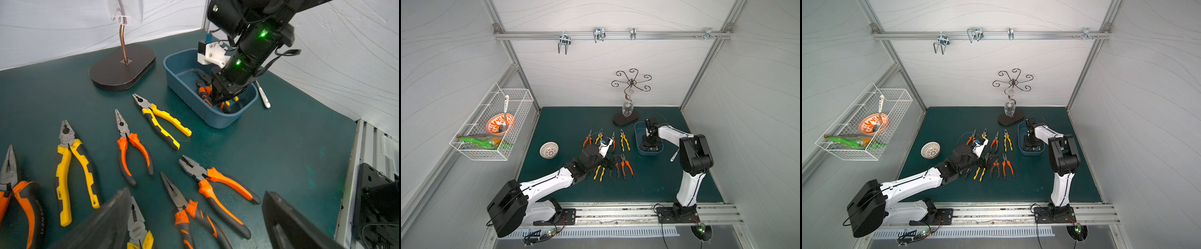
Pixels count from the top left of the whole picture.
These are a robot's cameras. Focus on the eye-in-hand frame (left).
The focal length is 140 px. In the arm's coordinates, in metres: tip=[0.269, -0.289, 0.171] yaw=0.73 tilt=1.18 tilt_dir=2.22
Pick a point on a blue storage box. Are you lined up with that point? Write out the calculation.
Blue storage box: pixel (183, 86)
Spot straight below the gripper: (179, 225)
Gap right in the picture ≈ -0.013 m, after correcting for the viewing angle (in raw pixels, the point is right of the landing spot)
Gap up in the picture ≈ 0.243 m
Picture right, in the arm's axes = (cos(yaw), sin(yaw)) = (cos(0.73), sin(0.73)) = (0.745, 0.667)
Picture up, in the arm's axes = (-sin(yaw), cos(yaw)) = (-0.667, 0.745)
Move = gap right × picture right + gap up × picture up = -0.013 × (0.745, 0.667) + 0.243 × (-0.667, 0.745) = (-0.172, 0.172) m
New position = tip + move = (0.269, -0.289) + (-0.172, 0.172) = (0.097, -0.117) m
Length of the move = √((-0.172)² + 0.172²) = 0.243 m
Lined up (within 0.02 m)? 0.243 ≥ 0.02, so no
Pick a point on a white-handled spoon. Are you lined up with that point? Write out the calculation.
White-handled spoon: pixel (263, 96)
Spot straight below the gripper: (179, 225)
Gap right in the picture ≈ 0.239 m
Gap up in the picture ≈ 0.314 m
Picture right, in the arm's axes = (cos(yaw), sin(yaw)) = (cos(0.73), sin(0.73)) = (0.745, 0.667)
Picture up, in the arm's axes = (-sin(yaw), cos(yaw)) = (-0.667, 0.745)
Move = gap right × picture right + gap up × picture up = 0.239 × (0.745, 0.667) + 0.314 × (-0.667, 0.745) = (-0.031, 0.393) m
New position = tip + move = (0.269, -0.289) + (-0.031, 0.393) = (0.238, 0.104) m
Length of the move = √((-0.031)² + 0.393²) = 0.394 m
Lined up (within 0.02 m)? 0.394 ≥ 0.02, so no
